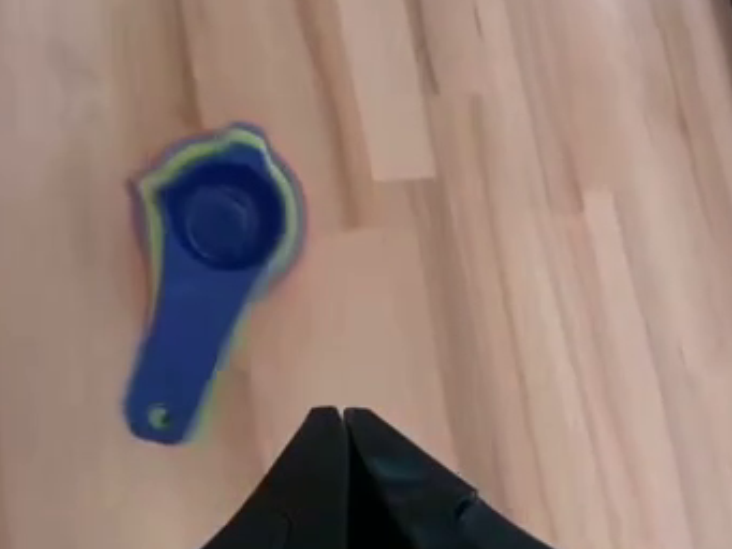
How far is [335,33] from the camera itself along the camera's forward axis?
421 mm

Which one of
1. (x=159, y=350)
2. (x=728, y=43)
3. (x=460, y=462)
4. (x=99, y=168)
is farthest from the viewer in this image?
(x=728, y=43)

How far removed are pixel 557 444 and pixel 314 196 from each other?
0.202m

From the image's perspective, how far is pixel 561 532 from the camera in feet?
1.344

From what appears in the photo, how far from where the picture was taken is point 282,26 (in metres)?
0.409

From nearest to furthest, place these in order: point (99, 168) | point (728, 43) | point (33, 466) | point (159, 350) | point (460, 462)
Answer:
point (159, 350)
point (33, 466)
point (99, 168)
point (460, 462)
point (728, 43)

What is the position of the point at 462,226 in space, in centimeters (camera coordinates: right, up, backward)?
(5.5, 2.8, -42.5)

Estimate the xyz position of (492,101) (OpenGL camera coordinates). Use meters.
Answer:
(0.076, 0.106, -0.450)

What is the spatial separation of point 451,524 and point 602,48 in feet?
1.560

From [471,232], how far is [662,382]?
15.5 cm

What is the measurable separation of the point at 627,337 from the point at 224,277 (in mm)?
273

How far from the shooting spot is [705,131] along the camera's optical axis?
50.4 cm

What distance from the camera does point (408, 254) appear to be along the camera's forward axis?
409 mm

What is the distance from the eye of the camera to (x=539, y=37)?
472 mm

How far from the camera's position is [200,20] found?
1.285 feet

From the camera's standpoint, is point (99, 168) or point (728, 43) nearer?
point (99, 168)

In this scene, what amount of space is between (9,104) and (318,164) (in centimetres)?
16.7

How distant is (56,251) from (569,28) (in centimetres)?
35.3

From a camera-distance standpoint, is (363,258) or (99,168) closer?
(99,168)

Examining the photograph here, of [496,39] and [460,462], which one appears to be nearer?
[460,462]

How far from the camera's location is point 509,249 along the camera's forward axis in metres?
0.433

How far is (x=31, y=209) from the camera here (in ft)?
1.111

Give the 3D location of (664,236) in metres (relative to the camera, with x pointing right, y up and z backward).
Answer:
(0.189, 0.023, -0.476)
